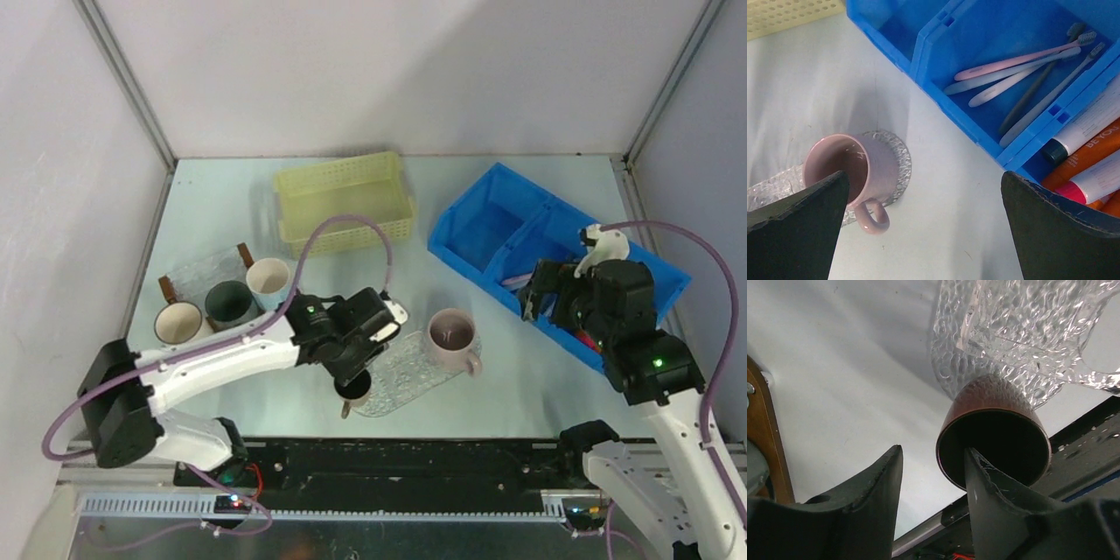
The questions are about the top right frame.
distance gripper fingertips→the blue bin near 933,42?
A. 118 mm
B. 268 mm
C. 177 mm
D. 405 mm
C. 177 mm
